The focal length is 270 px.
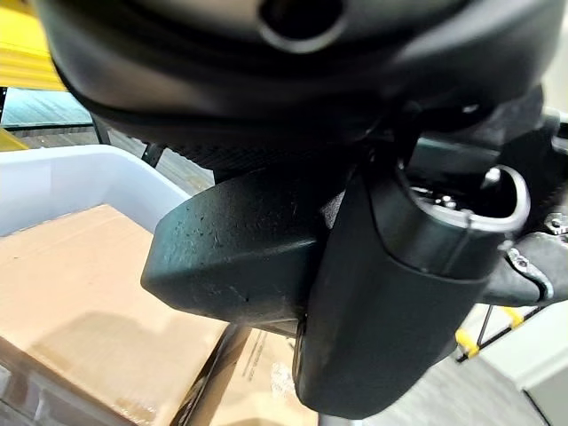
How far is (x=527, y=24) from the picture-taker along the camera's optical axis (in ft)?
0.135

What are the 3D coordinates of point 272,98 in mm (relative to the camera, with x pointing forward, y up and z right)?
(50, 24, -5)

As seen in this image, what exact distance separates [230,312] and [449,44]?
8.9 cm

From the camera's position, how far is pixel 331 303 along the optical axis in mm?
71

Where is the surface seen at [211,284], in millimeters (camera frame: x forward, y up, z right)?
(83, -18, -26)

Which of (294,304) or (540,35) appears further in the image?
(294,304)

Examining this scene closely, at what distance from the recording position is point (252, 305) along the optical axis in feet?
0.277

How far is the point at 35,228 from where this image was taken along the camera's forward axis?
1.079 feet

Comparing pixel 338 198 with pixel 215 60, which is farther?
pixel 338 198

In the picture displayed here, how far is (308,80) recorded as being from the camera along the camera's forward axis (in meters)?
0.048

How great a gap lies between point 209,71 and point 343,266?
4.9 cm

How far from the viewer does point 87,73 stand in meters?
0.050

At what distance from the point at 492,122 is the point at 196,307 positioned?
0.099m

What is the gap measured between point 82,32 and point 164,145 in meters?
0.025

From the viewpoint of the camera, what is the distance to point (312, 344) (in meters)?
0.078

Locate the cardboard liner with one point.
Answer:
(81,283)

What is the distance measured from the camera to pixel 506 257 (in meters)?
0.116

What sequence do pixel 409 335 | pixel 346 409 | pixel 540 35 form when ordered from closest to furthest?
pixel 540 35 → pixel 409 335 → pixel 346 409
